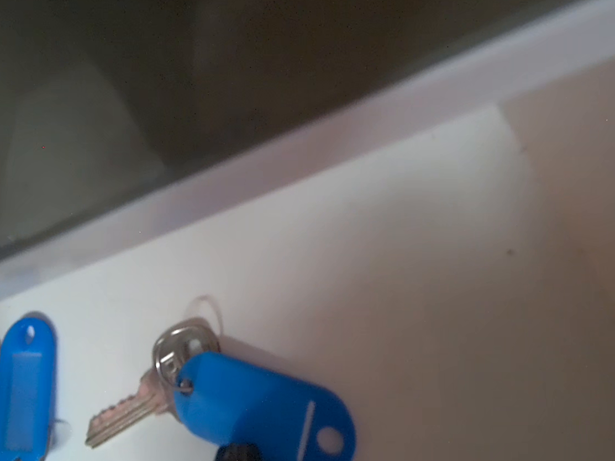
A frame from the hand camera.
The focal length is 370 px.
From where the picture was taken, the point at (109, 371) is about 10.7 centimetres away.
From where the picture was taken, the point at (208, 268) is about 10.8 centimetres away.
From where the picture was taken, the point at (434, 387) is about 9.7 centimetres away.
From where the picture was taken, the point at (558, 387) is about 9.3 centimetres away.
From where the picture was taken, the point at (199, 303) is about 10.7 centimetres away.
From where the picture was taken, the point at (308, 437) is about 9.0 centimetres away.
